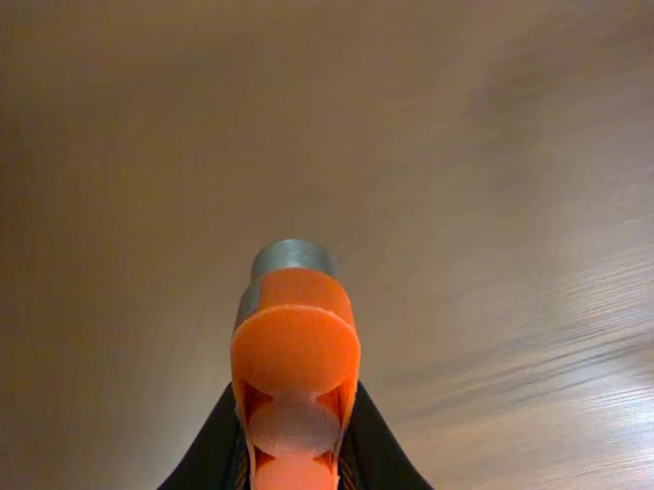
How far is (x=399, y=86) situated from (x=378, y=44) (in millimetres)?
27

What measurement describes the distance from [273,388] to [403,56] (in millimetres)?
234

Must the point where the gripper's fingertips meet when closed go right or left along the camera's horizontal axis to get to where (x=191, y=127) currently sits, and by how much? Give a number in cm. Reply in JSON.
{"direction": "left", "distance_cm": 7.5}

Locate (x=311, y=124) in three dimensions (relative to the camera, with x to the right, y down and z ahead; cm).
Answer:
(-1.0, -7.1, 26.1)

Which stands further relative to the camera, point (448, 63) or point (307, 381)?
point (448, 63)

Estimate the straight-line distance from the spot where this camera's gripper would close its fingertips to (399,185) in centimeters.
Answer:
19.2

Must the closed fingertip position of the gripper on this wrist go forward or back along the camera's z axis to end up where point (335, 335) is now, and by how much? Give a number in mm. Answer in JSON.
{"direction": "back", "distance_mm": 30}

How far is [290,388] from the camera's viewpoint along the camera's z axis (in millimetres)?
67

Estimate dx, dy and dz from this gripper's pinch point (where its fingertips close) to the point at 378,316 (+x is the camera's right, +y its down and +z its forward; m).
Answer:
(0.039, 0.011, 0.186)

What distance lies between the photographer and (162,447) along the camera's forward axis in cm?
29.8

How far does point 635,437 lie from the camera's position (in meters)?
0.294

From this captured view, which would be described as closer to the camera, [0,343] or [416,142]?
[416,142]

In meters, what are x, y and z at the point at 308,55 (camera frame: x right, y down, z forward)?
(-0.011, -0.109, 0.254)

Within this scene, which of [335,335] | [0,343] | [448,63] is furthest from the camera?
[0,343]

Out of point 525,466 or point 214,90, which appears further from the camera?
point 525,466

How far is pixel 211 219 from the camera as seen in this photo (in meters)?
0.271

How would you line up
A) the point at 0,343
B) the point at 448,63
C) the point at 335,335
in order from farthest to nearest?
the point at 0,343
the point at 448,63
the point at 335,335

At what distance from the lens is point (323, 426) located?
7.0 cm

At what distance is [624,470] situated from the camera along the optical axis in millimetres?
298

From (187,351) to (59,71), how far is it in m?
0.191

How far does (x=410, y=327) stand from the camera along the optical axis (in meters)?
0.282

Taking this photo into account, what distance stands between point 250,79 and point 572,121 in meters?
0.187

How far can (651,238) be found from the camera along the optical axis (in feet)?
0.893

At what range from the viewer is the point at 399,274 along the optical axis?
0.276 meters

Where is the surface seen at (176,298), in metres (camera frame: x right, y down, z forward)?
(-0.097, 0.035, 0.280)

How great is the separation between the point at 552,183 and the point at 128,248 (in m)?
0.261

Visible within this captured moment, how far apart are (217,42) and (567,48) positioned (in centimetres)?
19.8
